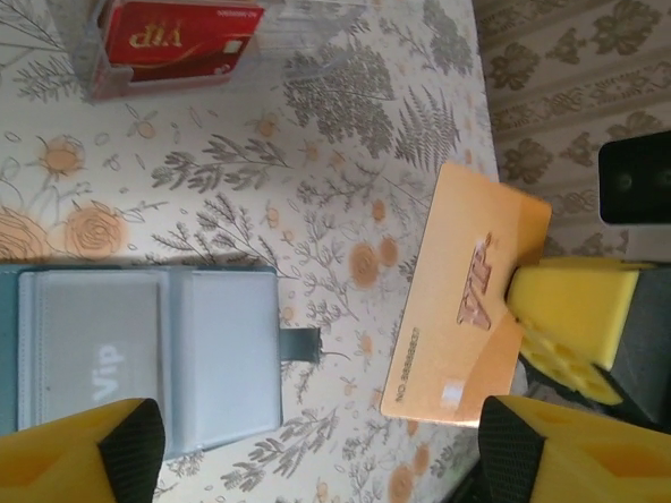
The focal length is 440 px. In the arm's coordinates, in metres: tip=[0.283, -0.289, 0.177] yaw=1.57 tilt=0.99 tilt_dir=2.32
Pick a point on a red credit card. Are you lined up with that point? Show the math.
Red credit card: at (178, 40)
Going straight down, the gripper lands at: (68, 371)
Error right in the picture: about 0.030 m
Error up in the picture: about 0.161 m
Picture right, in the arm's axes = (cos(yaw), sin(yaw)) = (cos(1.57), sin(1.57)) = (0.001, 1.000)
Picture up, in the arm's axes = (-sin(yaw), cos(yaw)) = (-1.000, 0.001)
Move = error right * picture right + error up * picture up = 0.030 * (0.001, 1.000) + 0.161 * (-1.000, 0.001) = (-0.161, 0.030) m
Target = tip + move = (0.283, -0.289) + (-0.161, 0.030) = (0.122, -0.259) m
Distance to move = sqrt((-0.161)^2 + 0.030^2) = 0.164 m
Lined up (within 0.02 m)? 0.164 >= 0.02, so no
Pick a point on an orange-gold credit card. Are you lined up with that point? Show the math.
Orange-gold credit card: at (469, 295)
Going straight down, the gripper lands at: (68, 371)
Error right in the picture: about 0.074 m
Error up in the picture: about 0.028 m
Picture right, in the arm's axes = (cos(yaw), sin(yaw)) = (cos(1.57), sin(1.57)) = (0.001, 1.000)
Picture up, in the arm's axes = (-sin(yaw), cos(yaw)) = (-1.000, 0.001)
Move = error right * picture right + error up * picture up = 0.074 * (0.001, 1.000) + 0.028 * (-1.000, 0.001) = (-0.028, 0.074) m
Target = tip + move = (0.283, -0.289) + (-0.028, 0.074) = (0.255, -0.215) m
Distance to move = sqrt((-0.028)^2 + 0.074^2) = 0.079 m
Lined up (within 0.02 m)? 0.079 >= 0.02, so no
